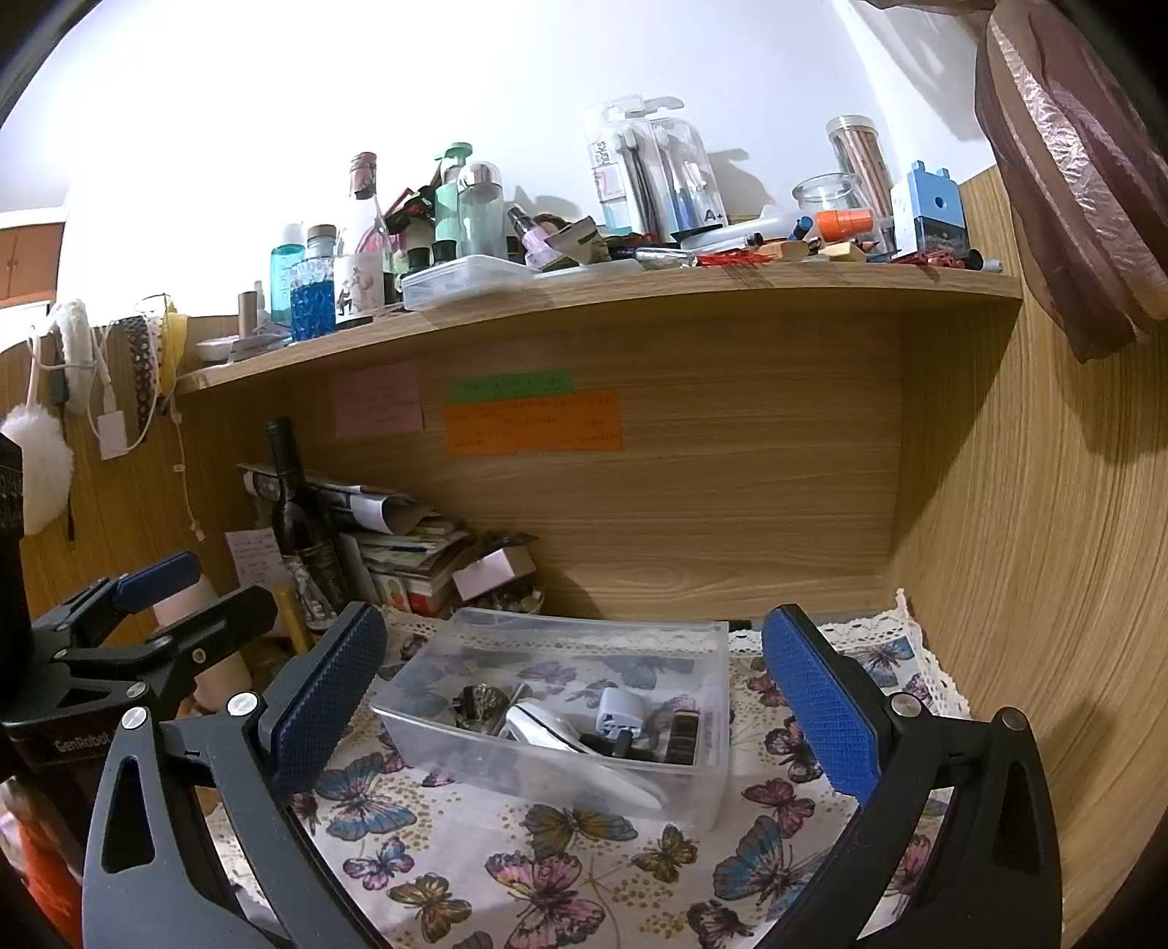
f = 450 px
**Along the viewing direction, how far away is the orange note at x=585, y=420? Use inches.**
Close to 18.8 inches.

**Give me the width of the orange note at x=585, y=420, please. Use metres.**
Something like 0.057 metres.

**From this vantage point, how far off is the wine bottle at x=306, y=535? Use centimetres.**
It's about 38.8 centimetres away.

